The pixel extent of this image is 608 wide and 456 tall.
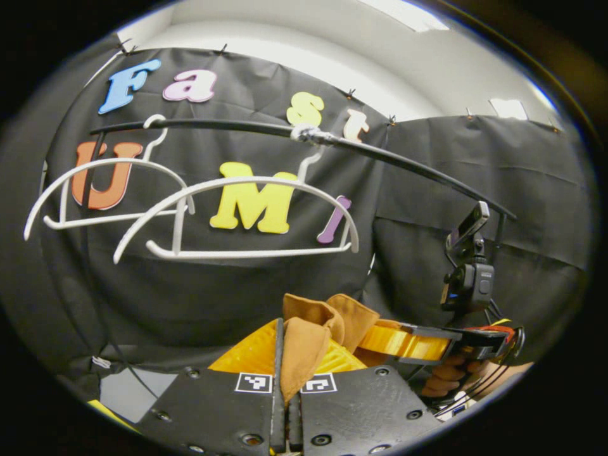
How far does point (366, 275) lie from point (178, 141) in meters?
1.112

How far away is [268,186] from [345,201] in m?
0.372

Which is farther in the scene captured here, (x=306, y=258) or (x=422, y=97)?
(x=422, y=97)

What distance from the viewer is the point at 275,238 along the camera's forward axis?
0.772 metres

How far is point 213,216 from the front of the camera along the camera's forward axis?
0.638 meters

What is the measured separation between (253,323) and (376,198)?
899mm

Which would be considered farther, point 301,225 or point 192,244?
point 301,225

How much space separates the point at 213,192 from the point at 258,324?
0.670m

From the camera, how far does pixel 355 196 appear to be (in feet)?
3.116

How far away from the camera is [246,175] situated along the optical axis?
67.5 centimetres

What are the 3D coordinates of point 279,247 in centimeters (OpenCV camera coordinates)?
(-9.4, 8.5, 78.6)

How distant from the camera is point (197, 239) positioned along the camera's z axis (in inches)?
24.48

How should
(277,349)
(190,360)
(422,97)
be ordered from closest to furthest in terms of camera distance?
(277,349), (190,360), (422,97)

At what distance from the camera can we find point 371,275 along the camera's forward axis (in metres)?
1.028

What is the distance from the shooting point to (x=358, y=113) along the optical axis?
85.9 cm

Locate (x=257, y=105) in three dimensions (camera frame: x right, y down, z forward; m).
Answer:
(-0.175, -0.547, 0.652)

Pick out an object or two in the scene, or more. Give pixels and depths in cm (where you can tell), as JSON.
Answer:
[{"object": "dark rail", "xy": [327, 139], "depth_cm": 22.0}, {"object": "bare white hangers", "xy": [240, 215]}]

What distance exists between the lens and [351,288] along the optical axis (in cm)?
101.5
